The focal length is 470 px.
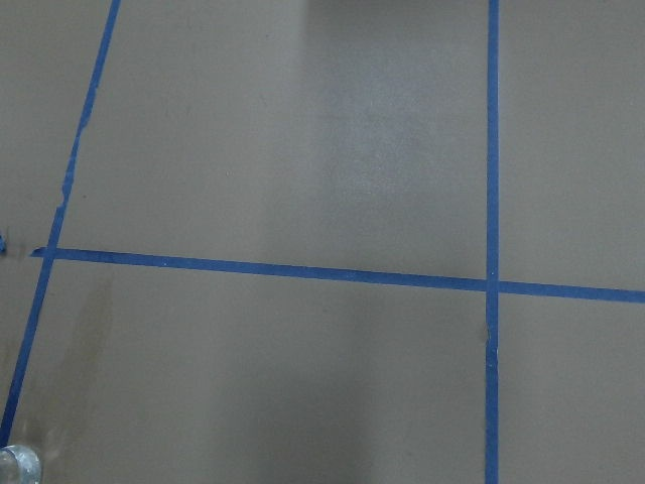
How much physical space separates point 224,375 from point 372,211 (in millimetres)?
192

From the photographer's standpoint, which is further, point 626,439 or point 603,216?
point 603,216

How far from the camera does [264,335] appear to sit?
400mm

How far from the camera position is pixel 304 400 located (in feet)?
1.258

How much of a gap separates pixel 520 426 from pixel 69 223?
0.435 metres

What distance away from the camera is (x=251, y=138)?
0.450 m

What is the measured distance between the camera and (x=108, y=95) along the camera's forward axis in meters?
0.476

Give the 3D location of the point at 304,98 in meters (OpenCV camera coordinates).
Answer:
(-0.018, -0.139, 0.457)

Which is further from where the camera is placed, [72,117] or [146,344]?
[72,117]

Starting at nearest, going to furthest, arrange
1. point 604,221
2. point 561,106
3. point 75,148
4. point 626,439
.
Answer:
point 626,439 → point 604,221 → point 561,106 → point 75,148

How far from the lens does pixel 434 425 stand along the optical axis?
0.371m

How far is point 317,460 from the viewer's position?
371mm

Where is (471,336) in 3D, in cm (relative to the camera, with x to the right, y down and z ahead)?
(12.2, 7.9, 38.6)

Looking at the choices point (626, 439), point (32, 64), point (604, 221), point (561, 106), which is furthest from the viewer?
point (32, 64)

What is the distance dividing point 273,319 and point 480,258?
18.6 cm

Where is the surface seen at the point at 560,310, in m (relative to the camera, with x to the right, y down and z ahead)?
(0.196, 0.058, 0.386)

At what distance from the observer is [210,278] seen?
41.7 centimetres

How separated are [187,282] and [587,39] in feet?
1.454

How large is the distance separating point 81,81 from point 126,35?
0.223 ft

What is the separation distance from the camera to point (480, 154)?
427 mm

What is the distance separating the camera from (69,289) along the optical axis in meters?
0.425

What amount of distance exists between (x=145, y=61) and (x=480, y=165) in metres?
0.353
